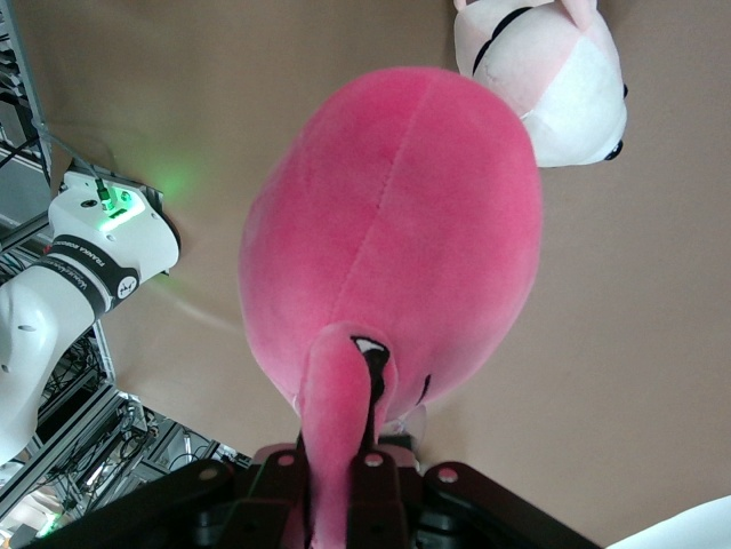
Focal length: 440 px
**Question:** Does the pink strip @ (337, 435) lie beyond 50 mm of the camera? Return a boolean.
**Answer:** true

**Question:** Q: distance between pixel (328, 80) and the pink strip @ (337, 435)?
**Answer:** 441 mm

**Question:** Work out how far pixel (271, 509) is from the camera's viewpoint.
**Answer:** 93 mm

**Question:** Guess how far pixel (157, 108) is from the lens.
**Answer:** 580 mm

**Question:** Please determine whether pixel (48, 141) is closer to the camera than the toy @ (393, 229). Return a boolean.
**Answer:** false

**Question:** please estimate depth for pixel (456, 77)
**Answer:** 177 mm

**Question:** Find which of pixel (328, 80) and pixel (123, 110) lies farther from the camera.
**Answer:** pixel (123, 110)

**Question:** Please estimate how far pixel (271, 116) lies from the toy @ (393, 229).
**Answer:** 432 mm

